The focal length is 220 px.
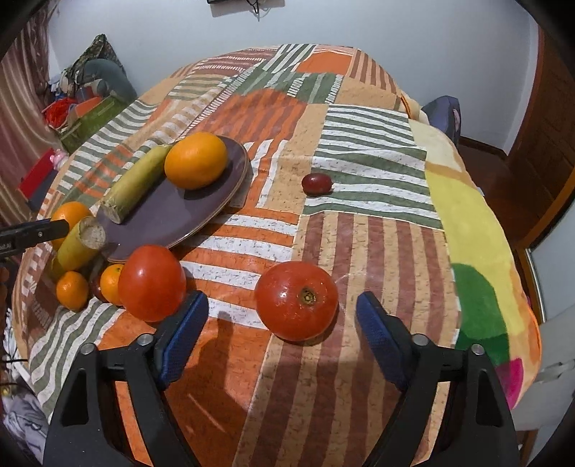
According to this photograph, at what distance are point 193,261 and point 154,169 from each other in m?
0.144

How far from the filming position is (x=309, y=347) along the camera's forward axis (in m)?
0.123

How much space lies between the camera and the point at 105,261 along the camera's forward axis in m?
0.173

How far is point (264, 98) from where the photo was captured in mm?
338

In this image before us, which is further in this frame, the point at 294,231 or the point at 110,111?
the point at 110,111

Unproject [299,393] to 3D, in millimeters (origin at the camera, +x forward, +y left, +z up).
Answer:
(101, -10, -85)

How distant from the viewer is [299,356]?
0.388 ft

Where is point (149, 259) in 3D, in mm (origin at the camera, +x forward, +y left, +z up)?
(120, 82, -13)

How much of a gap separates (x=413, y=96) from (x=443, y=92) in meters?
0.252

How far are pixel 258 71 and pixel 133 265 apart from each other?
496mm

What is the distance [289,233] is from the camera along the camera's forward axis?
0.550 feet

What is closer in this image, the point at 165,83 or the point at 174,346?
the point at 174,346

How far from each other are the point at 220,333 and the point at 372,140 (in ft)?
0.857

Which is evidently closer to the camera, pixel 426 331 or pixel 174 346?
pixel 174 346

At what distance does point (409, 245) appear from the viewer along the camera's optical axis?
0.149 meters

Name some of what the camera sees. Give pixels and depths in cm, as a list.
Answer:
- bag (444, 111): 88.0 cm
- red tomato (297, 300): 10.7 cm
- plate (201, 205): 19.5 cm
- small dark red fruit (316, 183): 19.7 cm

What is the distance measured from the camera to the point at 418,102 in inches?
42.22

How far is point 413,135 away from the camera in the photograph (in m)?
0.253
